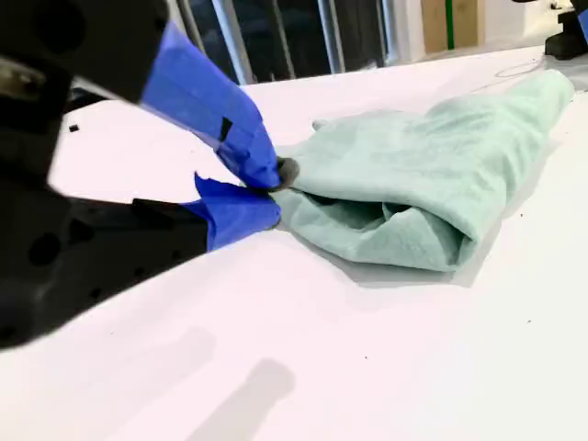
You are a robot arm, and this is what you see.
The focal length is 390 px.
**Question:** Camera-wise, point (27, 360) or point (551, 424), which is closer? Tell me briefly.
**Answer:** Should be point (551, 424).

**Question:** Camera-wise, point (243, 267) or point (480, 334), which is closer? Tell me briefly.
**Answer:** Should be point (480, 334).

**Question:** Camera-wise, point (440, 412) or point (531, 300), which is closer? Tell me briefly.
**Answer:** Should be point (440, 412).

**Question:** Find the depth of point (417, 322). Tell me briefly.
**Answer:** Approximately 0.132 m.

